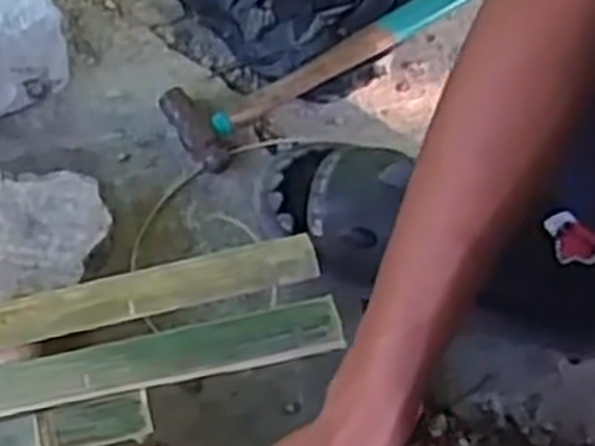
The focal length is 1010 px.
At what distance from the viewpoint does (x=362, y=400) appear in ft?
1.631

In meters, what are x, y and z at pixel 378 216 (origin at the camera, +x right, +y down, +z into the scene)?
(0.058, -0.004, 0.740)

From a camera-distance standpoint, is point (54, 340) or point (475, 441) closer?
point (54, 340)

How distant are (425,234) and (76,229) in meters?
0.307

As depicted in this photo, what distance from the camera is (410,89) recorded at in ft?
2.954

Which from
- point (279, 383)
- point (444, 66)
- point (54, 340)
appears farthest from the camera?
point (444, 66)

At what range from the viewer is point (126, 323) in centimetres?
64.6

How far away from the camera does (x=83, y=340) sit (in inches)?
25.06

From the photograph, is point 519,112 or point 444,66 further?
point 444,66

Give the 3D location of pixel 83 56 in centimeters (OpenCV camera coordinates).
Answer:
(-18.5, -14.4, 86.2)

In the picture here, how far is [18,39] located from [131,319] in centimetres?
24.9

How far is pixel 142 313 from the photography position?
65.0 centimetres

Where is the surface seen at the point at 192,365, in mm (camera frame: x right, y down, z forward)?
(-66, 90, 630)

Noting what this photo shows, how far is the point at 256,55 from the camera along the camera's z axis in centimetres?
86.3

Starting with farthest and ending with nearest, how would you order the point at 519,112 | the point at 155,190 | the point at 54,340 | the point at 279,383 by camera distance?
the point at 155,190
the point at 279,383
the point at 54,340
the point at 519,112

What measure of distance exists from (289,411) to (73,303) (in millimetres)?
178

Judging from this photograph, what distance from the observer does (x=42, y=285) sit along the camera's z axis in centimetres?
68.8

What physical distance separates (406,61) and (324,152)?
0.168 meters

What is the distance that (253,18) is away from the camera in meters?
0.870

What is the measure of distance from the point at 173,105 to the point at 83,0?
155 millimetres

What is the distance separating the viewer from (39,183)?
2.347ft

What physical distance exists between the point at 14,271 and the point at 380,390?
31.2cm

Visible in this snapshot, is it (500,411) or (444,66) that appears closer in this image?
(500,411)
